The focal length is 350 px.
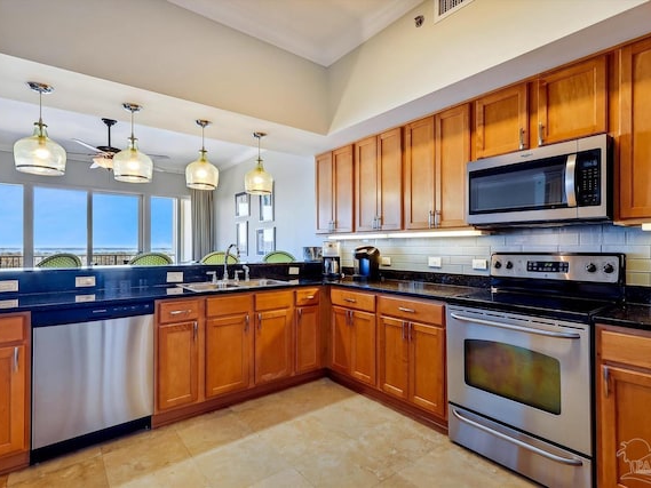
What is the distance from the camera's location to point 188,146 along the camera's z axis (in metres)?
6.05

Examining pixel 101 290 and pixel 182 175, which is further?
pixel 182 175

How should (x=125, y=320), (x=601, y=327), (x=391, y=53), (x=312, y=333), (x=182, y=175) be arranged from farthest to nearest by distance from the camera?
(x=182, y=175) > (x=312, y=333) > (x=391, y=53) > (x=125, y=320) > (x=601, y=327)

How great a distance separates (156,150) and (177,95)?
4.28 meters

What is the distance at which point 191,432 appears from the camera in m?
2.42

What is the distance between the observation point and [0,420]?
1.94m

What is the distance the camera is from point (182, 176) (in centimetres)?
763

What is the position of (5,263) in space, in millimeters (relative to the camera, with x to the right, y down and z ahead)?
(-5332, 324, 5946)

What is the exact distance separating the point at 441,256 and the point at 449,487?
68.6 inches

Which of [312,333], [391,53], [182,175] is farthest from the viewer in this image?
[182,175]

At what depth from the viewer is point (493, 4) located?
6.95ft

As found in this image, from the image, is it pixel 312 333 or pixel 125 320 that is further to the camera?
pixel 312 333

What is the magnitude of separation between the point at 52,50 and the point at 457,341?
298 cm

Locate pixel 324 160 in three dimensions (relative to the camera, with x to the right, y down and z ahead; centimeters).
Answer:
(-1, -93, 391)

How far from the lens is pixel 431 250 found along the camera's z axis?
315cm

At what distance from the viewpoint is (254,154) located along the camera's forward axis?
6.24 m

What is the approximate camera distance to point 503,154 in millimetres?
2285

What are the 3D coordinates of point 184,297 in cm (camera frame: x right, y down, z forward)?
(-102, 39, 256)

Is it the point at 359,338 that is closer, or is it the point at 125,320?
the point at 125,320

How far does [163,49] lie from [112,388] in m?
2.29

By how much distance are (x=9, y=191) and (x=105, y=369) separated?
563cm

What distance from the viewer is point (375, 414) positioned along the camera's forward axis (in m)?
2.65

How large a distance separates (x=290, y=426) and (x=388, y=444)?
695 mm
